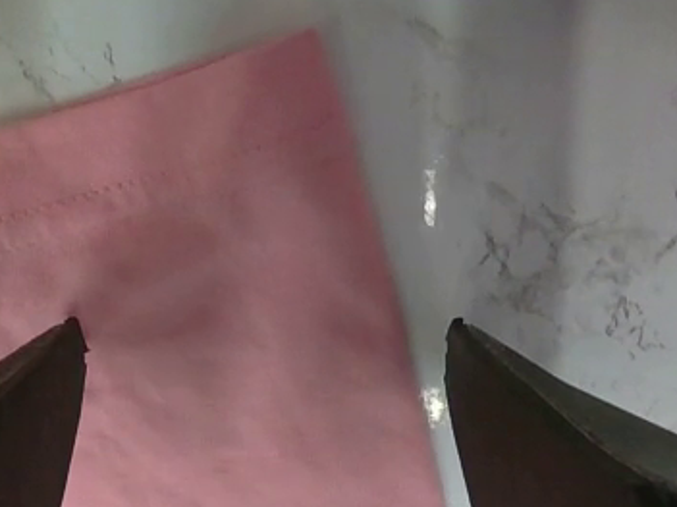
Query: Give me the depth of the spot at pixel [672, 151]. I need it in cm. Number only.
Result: 14.5
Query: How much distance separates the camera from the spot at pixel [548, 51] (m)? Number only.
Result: 0.139
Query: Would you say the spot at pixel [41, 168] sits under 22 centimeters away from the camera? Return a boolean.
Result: True
